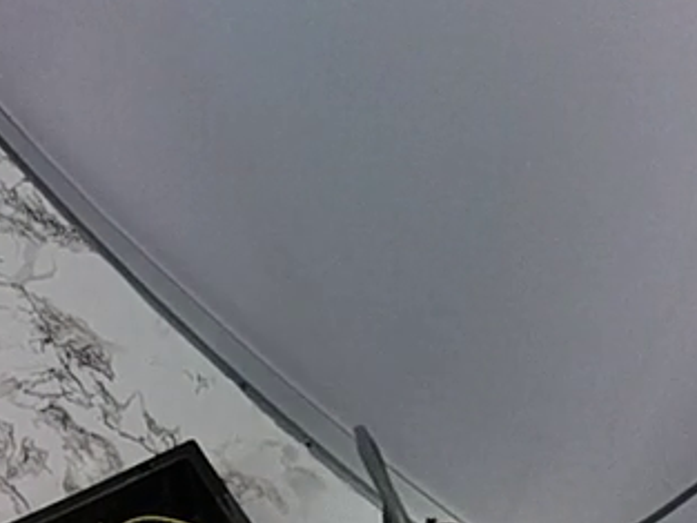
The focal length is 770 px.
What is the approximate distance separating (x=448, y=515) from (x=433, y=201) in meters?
0.249

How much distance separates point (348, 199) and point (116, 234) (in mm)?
322

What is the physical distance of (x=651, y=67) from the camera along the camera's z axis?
0.252 m

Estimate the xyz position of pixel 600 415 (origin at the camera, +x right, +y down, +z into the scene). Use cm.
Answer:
(12.1, 7.7, 35.8)

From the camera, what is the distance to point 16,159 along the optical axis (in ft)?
2.366

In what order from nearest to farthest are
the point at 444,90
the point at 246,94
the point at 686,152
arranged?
the point at 686,152 < the point at 444,90 < the point at 246,94

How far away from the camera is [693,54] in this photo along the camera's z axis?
237 millimetres

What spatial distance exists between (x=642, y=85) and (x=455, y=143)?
0.100 metres

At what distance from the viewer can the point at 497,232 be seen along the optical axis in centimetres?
34.8

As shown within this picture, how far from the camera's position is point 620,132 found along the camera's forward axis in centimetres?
27.5

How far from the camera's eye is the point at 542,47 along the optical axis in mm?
281

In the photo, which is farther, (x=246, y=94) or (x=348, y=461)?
(x=348, y=461)

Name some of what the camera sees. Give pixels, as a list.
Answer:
- black cable [675,506]

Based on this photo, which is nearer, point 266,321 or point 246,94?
point 246,94

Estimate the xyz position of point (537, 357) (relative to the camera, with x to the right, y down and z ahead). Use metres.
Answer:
(0.092, 0.048, 0.370)

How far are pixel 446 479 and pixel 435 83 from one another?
0.273m

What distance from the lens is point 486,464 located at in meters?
0.447

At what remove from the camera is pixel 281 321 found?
1.762 ft
